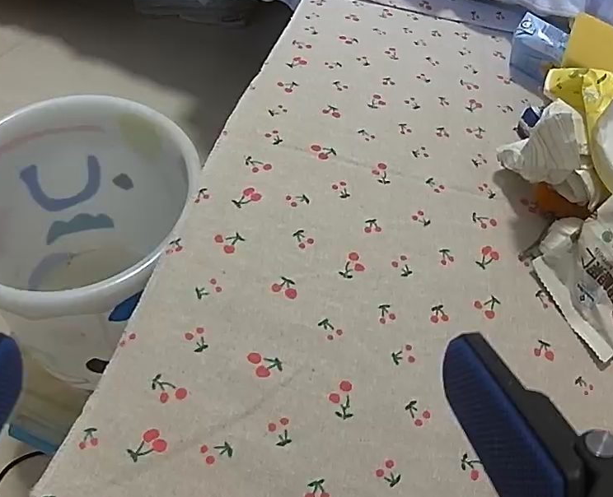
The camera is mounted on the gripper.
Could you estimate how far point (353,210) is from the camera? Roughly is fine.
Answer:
roughly 308 mm
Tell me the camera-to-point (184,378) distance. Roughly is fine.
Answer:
roughly 231 mm
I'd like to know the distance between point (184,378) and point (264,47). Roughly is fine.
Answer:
roughly 870 mm
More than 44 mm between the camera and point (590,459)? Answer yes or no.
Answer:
yes
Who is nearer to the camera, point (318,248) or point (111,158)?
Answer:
point (318,248)
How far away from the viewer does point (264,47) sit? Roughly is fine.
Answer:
roughly 964 mm
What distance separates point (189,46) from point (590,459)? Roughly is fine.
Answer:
roughly 1020 mm
